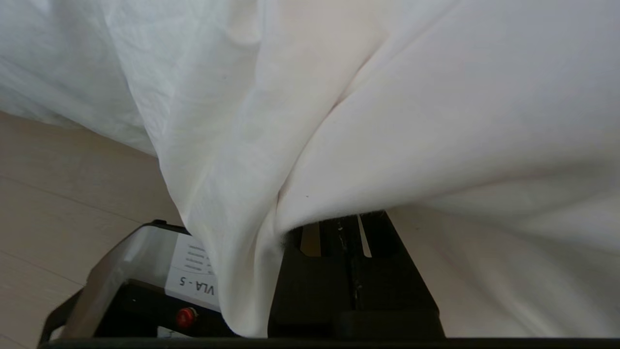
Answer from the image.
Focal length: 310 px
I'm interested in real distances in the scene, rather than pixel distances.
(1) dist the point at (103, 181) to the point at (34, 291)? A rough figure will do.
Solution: Around 36 cm
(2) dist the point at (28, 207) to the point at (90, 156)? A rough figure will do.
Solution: Around 25 cm
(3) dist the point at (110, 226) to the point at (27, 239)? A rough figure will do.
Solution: Around 29 cm
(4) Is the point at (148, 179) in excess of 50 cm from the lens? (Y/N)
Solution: Y
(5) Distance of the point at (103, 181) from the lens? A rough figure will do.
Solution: Around 86 cm
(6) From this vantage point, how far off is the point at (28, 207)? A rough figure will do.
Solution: Around 92 cm
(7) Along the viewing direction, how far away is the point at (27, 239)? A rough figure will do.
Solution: Around 90 cm
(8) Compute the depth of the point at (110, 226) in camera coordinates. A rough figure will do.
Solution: Around 84 cm
